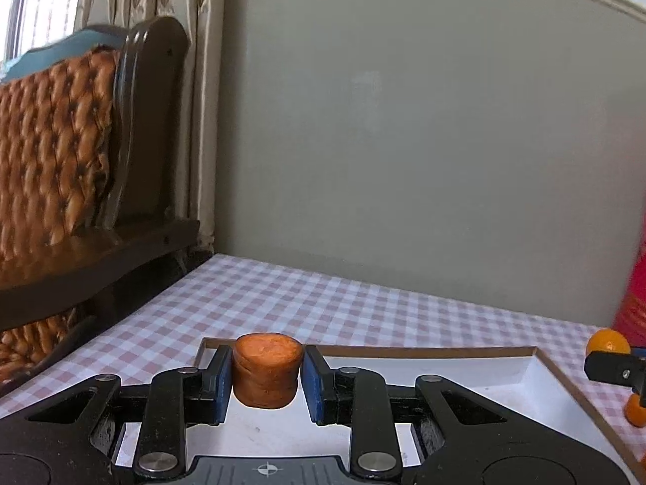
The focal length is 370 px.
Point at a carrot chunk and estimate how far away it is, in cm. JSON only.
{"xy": [266, 372], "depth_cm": 13.1}
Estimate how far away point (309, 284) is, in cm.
53.3
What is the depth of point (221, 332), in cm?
39.5
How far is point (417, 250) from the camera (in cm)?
55.2
